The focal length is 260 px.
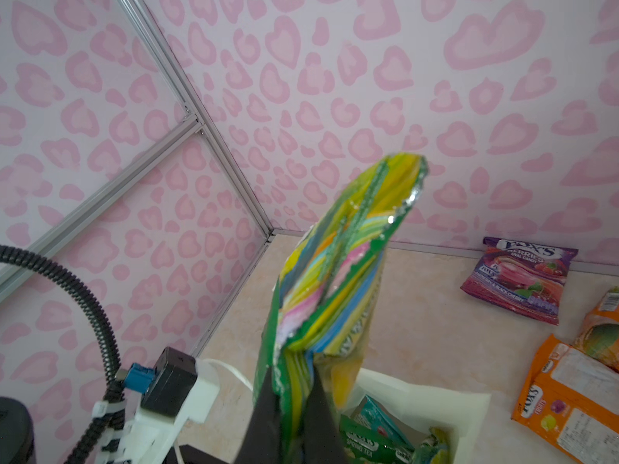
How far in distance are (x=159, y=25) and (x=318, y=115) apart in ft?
1.31

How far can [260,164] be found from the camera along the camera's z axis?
715 millimetres

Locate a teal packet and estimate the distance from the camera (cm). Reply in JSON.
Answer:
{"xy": [378, 415], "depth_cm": 38.0}

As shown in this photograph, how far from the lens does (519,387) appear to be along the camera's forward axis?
409 mm

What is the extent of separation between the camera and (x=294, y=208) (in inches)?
30.78

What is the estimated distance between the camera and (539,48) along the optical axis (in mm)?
348

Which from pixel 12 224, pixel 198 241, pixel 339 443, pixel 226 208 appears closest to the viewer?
pixel 339 443

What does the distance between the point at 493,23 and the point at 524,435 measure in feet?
1.66

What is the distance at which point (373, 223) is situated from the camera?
0.260 ft

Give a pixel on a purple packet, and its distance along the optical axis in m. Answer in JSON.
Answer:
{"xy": [520, 277], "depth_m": 0.474}

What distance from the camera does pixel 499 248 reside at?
535 mm

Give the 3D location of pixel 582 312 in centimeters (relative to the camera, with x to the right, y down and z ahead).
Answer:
(42.9, 11.9, 44.6)

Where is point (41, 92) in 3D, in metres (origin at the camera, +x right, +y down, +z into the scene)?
(-0.474, -0.231, 0.420)

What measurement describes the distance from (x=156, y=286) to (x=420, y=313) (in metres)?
0.61

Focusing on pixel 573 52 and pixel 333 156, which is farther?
pixel 333 156

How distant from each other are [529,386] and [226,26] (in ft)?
2.43

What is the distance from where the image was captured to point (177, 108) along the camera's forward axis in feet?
2.04

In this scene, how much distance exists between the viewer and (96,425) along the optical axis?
0.15 metres

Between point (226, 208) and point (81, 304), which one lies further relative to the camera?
point (226, 208)
